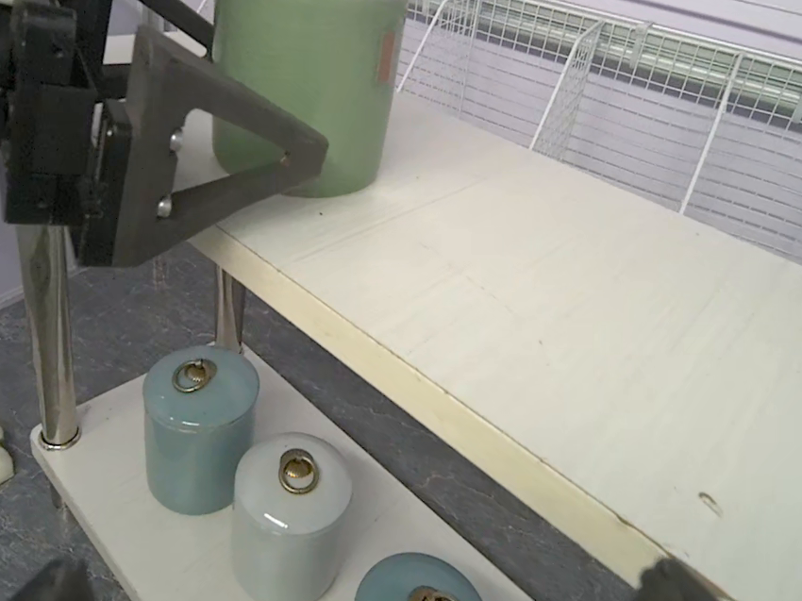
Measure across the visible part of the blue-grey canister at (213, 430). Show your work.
Physical span ~ 7.2 cm
Edge pixels: (144, 430), (253, 430)
Span in pixels = 253 - 144 = 109 px
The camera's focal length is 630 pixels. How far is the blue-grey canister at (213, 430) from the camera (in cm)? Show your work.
Distance = focal length * physical span / span in pixels = 630 * 7.2 / 109 = 41.6 cm
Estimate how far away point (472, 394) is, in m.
0.179
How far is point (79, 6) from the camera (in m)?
0.188
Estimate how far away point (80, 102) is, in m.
0.170
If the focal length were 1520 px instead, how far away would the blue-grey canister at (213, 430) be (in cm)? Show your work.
Distance = focal length * physical span / span in pixels = 1520 * 7.2 / 109 = 100.4 cm
